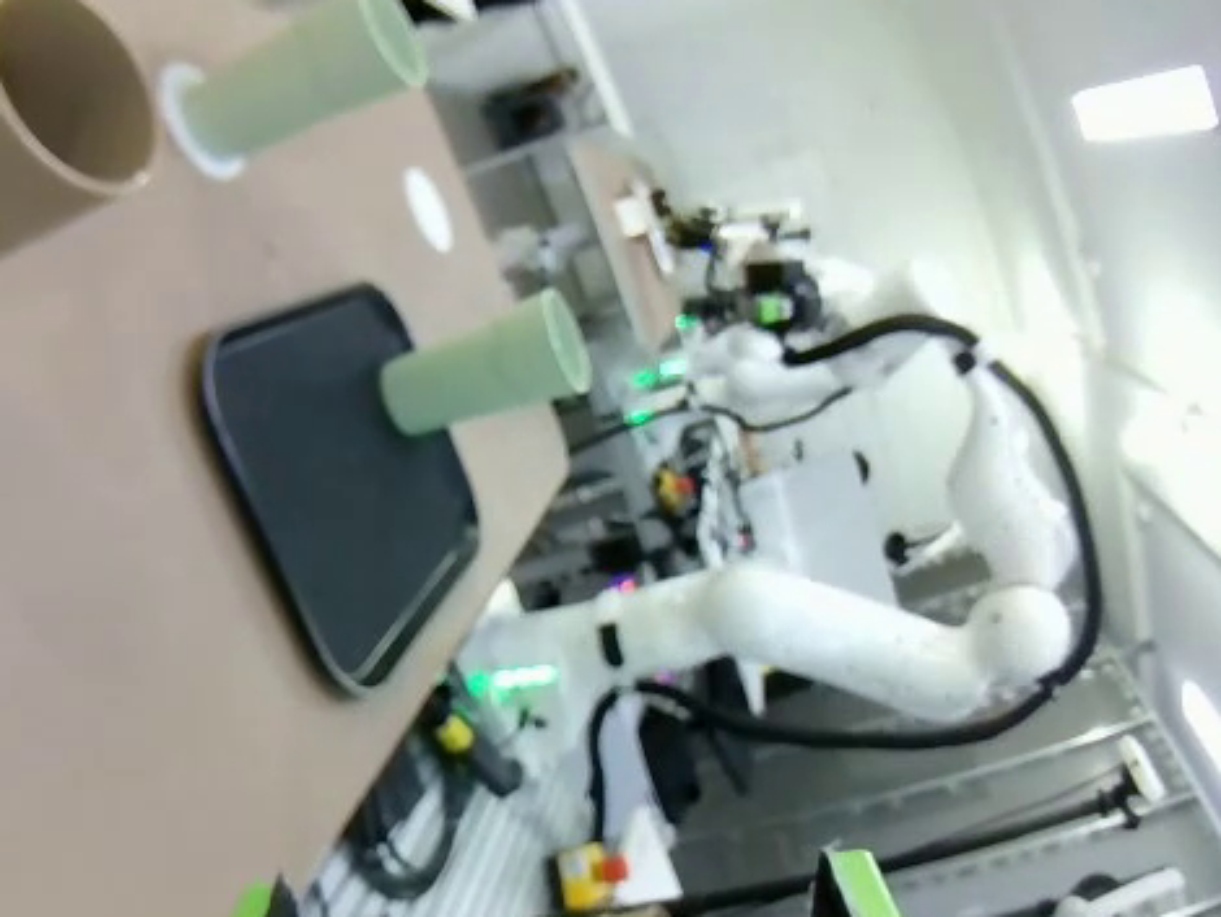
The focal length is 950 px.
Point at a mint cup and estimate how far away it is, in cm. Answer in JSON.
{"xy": [520, 359], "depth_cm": 73.8}
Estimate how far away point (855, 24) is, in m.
4.531
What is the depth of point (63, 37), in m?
0.284
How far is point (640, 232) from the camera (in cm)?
259.0
